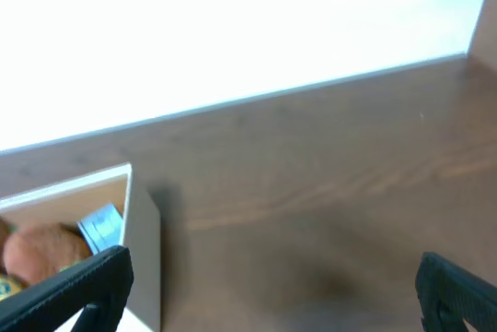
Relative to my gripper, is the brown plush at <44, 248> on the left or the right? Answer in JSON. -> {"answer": "left"}
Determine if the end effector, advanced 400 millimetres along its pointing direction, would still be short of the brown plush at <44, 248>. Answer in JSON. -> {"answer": false}
